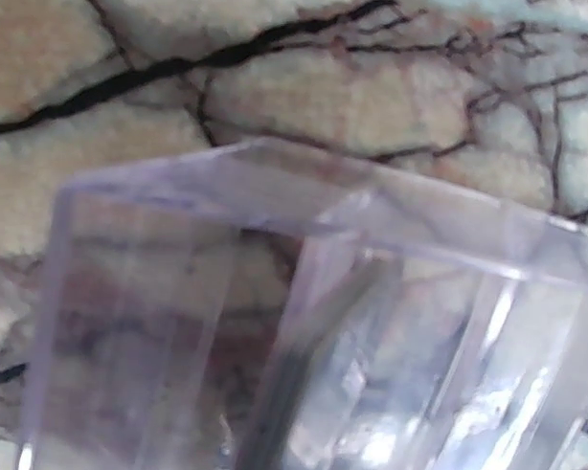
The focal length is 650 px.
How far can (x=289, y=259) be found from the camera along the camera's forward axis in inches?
5.63

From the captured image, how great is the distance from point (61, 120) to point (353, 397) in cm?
9.3

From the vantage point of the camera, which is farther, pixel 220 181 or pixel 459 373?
pixel 459 373

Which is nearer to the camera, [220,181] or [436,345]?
[220,181]

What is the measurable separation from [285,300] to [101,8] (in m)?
0.077

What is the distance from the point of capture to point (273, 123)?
13.7 cm

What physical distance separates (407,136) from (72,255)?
0.080 m

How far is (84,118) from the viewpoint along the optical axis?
0.445ft

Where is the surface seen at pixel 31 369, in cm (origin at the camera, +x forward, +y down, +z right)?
(15.0, 3.5, -6.5)

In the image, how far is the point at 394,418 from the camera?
149 mm

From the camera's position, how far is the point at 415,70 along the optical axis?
5.32 inches

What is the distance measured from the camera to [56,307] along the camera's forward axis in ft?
0.472

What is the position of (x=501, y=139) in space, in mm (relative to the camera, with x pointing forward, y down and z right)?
(139, -21, 49)

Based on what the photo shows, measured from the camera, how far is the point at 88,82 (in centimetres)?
13.3

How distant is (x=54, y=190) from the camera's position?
0.140m

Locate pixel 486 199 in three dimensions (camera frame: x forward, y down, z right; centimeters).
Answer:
(14.3, -0.8, 4.5)

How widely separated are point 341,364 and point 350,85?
0.199 ft

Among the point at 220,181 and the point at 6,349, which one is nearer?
the point at 220,181

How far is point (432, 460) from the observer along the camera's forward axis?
154 millimetres

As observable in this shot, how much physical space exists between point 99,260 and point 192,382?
0.119 feet
